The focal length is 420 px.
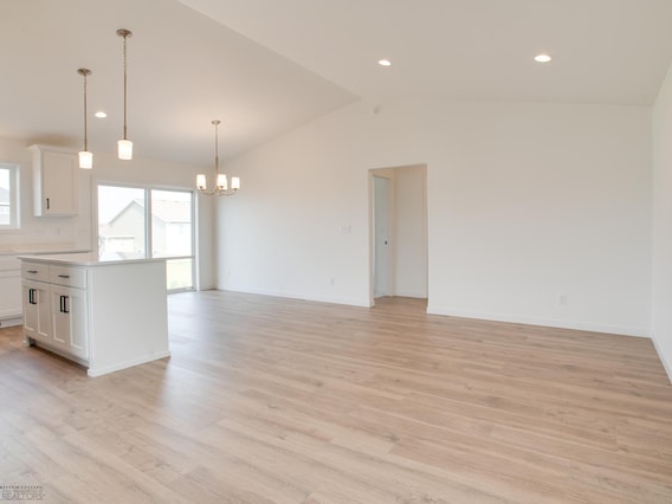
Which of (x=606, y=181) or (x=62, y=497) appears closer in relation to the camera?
(x=62, y=497)

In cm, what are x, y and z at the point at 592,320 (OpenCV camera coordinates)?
(295, 78, 466)

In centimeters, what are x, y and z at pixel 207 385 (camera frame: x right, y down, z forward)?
(-99, 103, 326)

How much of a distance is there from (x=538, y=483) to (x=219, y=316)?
4.67 metres

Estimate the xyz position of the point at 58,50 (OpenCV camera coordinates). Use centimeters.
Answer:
(-266, -194, 411)

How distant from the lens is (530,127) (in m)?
4.91

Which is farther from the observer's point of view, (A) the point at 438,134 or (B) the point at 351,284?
(B) the point at 351,284

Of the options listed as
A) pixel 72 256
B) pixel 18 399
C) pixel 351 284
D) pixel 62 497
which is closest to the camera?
pixel 62 497

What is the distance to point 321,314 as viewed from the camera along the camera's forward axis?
590 cm

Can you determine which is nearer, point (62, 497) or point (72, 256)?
point (62, 497)

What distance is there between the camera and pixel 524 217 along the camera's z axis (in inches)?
197

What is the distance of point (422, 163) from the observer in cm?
582

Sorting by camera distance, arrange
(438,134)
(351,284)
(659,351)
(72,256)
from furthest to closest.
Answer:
(351,284) → (438,134) → (72,256) → (659,351)

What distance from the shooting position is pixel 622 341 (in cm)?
425

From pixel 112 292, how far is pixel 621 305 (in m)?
5.15

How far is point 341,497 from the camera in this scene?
6.12ft

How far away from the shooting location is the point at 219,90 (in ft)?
17.6

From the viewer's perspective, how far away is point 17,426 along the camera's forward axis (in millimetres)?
2623

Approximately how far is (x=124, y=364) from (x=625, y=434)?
12.3 ft

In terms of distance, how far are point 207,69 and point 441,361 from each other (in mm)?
4070

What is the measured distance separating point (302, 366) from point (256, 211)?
4.71m

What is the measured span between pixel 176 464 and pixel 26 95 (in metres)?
4.70

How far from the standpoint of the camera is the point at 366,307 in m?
6.39
